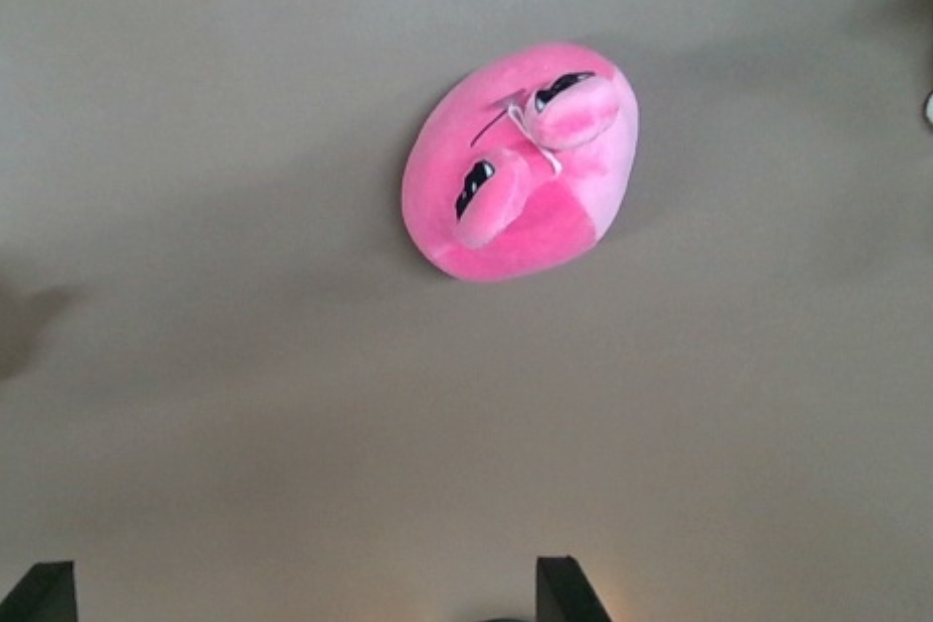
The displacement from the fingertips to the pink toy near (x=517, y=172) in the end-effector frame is 109 mm to the right, 93 mm up and 314 mm forward.
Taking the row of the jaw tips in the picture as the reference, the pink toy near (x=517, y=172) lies above it.
